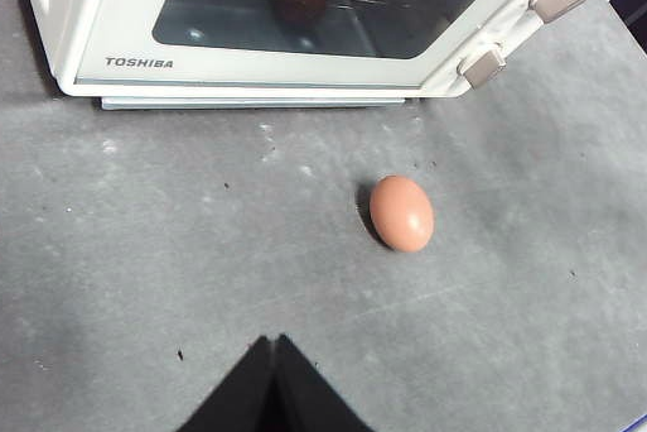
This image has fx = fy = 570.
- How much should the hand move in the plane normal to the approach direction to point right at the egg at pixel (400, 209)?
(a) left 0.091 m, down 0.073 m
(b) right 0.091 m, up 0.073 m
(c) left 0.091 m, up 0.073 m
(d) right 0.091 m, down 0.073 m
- (d) right 0.091 m, down 0.073 m
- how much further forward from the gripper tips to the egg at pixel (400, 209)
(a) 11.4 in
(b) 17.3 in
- (a) 11.4 in
